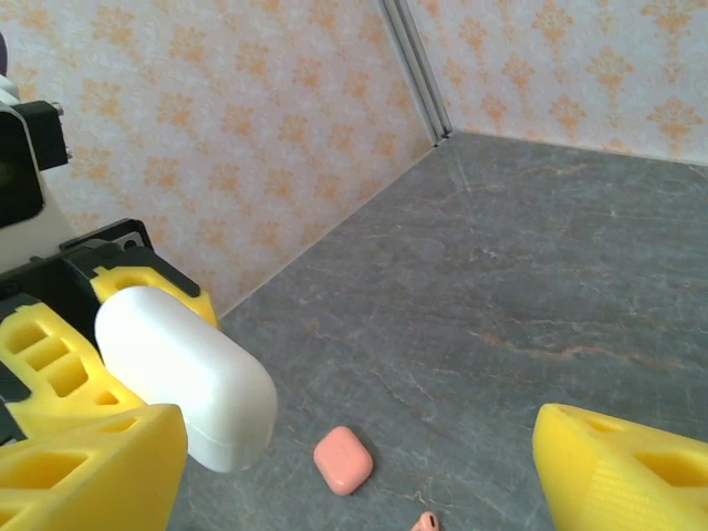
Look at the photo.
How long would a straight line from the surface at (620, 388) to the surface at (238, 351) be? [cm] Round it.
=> Straight line: 34 cm.
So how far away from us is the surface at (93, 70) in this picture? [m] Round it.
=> 0.58 m from the camera.
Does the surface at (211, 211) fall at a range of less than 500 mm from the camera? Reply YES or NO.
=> NO
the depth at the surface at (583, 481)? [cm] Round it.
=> Roughly 7 cm.
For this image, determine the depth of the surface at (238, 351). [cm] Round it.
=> It's about 12 cm away.
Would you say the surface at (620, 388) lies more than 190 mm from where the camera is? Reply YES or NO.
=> YES
